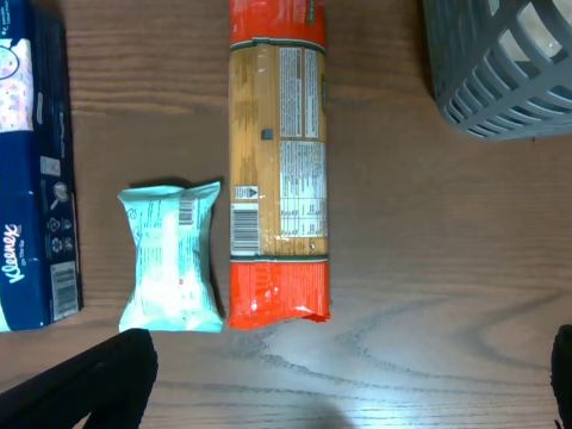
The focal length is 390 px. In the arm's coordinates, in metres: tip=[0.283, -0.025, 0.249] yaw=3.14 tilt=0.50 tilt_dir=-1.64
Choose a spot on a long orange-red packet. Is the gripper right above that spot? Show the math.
Long orange-red packet: pixel (278, 124)
Going straight down, the gripper lands at: (325, 265)
Error right in the picture ≈ -0.040 m
Error up in the picture ≈ 0.116 m
Picture right, in the arm's axes = (cos(yaw), sin(yaw)) = (cos(3.14), sin(3.14)) = (-1.000, 0.002)
Picture up, in the arm's axes = (-sin(yaw), cos(yaw)) = (-0.002, -1.000)
Move = error right * picture right + error up * picture up = -0.040 * (-1.000, 0.002) + 0.116 * (-0.002, -1.000) = (0.040, -0.116) m
New position = tip + move = (0.283, -0.025) + (0.040, -0.116) = (0.323, -0.141) m
Length of the move = sqrt(0.040^2 + (-0.116)^2) = 0.123 m
Lined up (within 0.02 m)? 0.123 >= 0.02, so no
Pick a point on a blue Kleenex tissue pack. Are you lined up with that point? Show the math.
Blue Kleenex tissue pack: pixel (16, 237)
Going straight down, the gripper lands at: (325, 265)
Error right in the picture ≈ -0.237 m
Error up in the picture ≈ 0.022 m
Picture right, in the arm's axes = (cos(yaw), sin(yaw)) = (cos(3.14), sin(3.14)) = (-1.000, 0.002)
Picture up, in the arm's axes = (-sin(yaw), cos(yaw)) = (-0.002, -1.000)
Move = error right * picture right + error up * picture up = -0.237 * (-1.000, 0.002) + 0.022 * (-0.002, -1.000) = (0.237, -0.022) m
New position = tip + move = (0.283, -0.025) + (0.237, -0.022) = (0.520, -0.047) m
Length of the move = sqrt(0.237^2 + (-0.022)^2) = 0.238 m
Lined up (within 0.02 m)? 0.238 >= 0.02, so no
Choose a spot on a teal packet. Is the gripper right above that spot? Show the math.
Teal packet: pixel (172, 303)
Going straight down, the gripper lands at: (325, 265)
Error right in the picture ≈ -0.126 m
Error up in the picture ≈ -0.032 m
Picture right, in the arm's axes = (cos(yaw), sin(yaw)) = (cos(3.14), sin(3.14)) = (-1.000, 0.002)
Picture up, in the arm's axes = (-sin(yaw), cos(yaw)) = (-0.002, -1.000)
Move = error right * picture right + error up * picture up = -0.126 * (-1.000, 0.002) + (-0.032) * (-0.002, -1.000) = (0.126, 0.032) m
New position = tip + move = (0.283, -0.025) + (0.126, 0.032) = (0.409, 0.007) m
Length of the move = sqrt(0.126^2 + 0.032^2) = 0.130 m
Lined up (within 0.02 m)? 0.130 >= 0.02, so no
